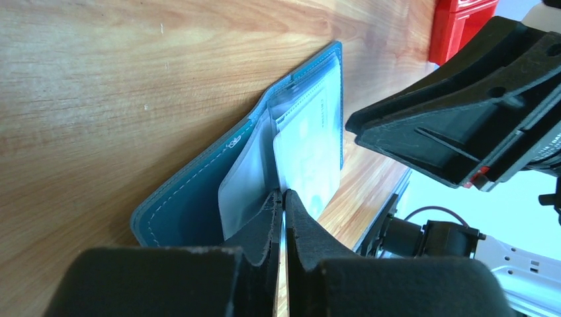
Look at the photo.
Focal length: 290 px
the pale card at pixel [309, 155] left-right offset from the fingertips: right 1.5 centimetres
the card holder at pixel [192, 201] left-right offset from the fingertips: left 3.2 centimetres
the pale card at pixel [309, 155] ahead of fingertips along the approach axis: 2.2 centimetres
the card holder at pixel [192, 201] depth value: 10.3 centimetres
